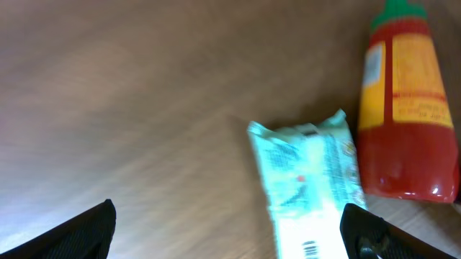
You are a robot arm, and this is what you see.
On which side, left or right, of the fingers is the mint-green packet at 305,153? Right
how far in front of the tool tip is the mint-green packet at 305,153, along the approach 0.091 meters
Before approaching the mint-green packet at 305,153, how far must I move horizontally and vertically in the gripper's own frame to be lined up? 0.061 meters to the right and 0.024 meters down
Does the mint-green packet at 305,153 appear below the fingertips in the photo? No
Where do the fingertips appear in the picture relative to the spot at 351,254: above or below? Above
